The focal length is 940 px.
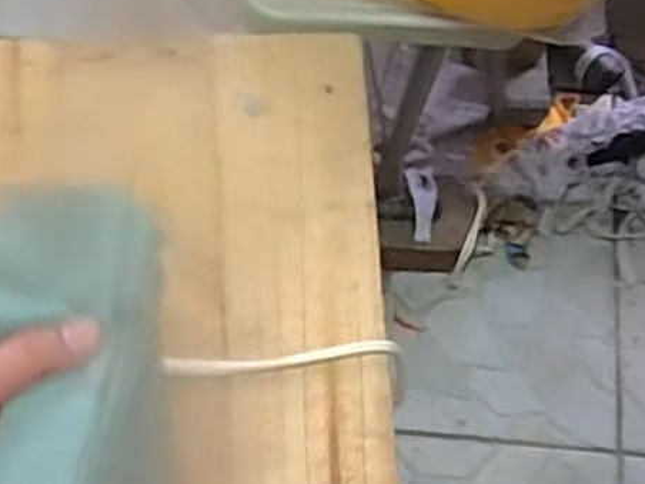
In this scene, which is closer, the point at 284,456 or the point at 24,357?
the point at 24,357

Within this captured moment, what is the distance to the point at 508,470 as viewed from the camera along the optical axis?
3.358 feet

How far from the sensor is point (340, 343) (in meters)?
0.57

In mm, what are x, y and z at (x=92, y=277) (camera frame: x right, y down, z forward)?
(-101, 15, 406)

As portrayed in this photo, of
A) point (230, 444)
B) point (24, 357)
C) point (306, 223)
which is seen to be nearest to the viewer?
point (24, 357)

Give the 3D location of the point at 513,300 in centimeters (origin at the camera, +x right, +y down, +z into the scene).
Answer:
(20.4, 6.4, 103.6)

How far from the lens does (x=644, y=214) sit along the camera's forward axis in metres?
1.09

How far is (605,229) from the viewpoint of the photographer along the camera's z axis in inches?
42.32

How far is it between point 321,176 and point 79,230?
9.36 inches

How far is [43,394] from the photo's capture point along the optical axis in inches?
15.52

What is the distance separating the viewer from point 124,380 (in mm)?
406

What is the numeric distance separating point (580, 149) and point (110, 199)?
0.80 meters

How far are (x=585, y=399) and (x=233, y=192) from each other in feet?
1.85

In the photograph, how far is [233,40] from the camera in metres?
0.65

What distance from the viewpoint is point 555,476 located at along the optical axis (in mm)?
1019

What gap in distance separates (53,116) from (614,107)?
733 mm

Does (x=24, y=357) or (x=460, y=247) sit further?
(x=460, y=247)

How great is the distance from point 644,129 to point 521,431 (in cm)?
37.6

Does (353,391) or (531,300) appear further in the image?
(531,300)

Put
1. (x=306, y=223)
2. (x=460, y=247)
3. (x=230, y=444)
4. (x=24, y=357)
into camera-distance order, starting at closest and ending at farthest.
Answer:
1. (x=24, y=357)
2. (x=230, y=444)
3. (x=306, y=223)
4. (x=460, y=247)

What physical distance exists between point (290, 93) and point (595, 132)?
1.913 ft

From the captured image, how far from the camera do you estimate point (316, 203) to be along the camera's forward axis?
0.61 m

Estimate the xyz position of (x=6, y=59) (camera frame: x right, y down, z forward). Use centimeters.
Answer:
(-21.2, -12.2, 62.7)
